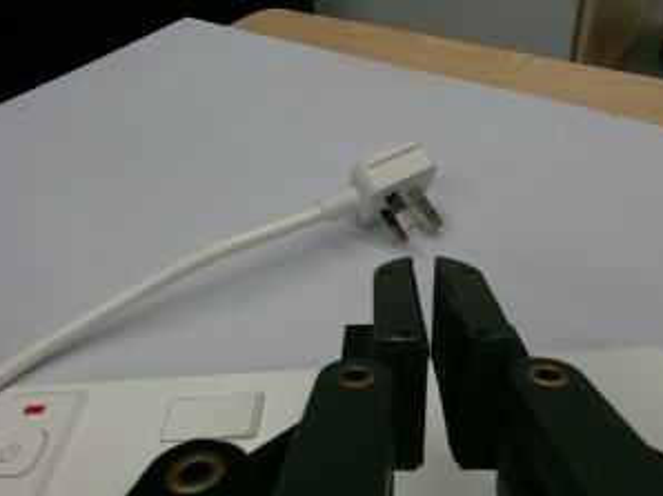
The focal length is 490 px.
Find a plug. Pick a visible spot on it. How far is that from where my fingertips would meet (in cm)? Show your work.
Where the fingertips would meet: at (420, 294), depth ~ 11.2 cm
Plug: at (390, 176), depth ~ 20.3 cm
Ahead = object depth - fingertip depth = 20.3 - 11.2 = 9.1 cm
Right of the fingertips ~ -0.5 cm
Down from the fingertips ~ -4.4 cm
Total distance = sqrt(ahead**2 + right**2 + down**2) = sqrt(9.1**2 + (-0.5)**2 + (-4.4)**2) = 10.1 cm
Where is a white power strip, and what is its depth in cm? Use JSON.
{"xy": [70, 439], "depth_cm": 14.2}
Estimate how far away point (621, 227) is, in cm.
21.2
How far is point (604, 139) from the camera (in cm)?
25.7
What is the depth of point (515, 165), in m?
0.250
